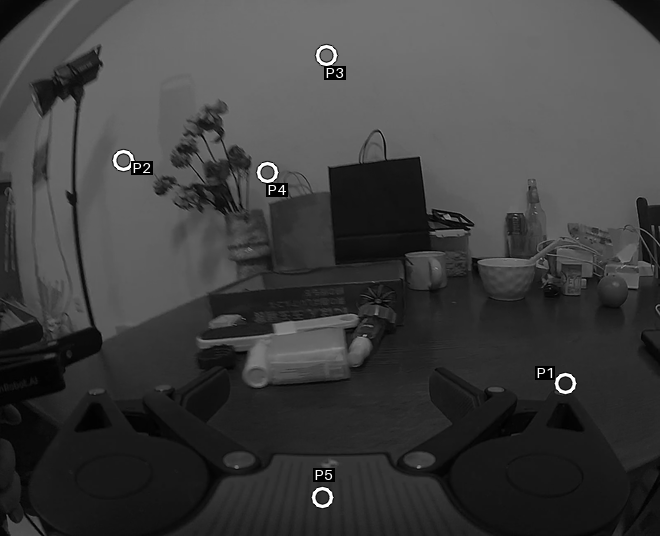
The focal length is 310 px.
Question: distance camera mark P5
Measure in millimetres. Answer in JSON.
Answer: {"estimate_mm": 46}

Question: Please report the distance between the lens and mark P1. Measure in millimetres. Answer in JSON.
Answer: {"estimate_mm": 222}

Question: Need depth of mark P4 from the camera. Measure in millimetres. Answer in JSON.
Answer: {"estimate_mm": 922}

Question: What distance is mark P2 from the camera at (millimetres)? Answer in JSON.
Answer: {"estimate_mm": 1053}

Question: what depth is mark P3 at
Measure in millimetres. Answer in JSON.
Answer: {"estimate_mm": 774}

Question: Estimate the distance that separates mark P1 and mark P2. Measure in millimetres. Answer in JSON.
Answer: {"estimate_mm": 1597}

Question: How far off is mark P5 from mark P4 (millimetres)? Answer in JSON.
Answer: {"estimate_mm": 1001}

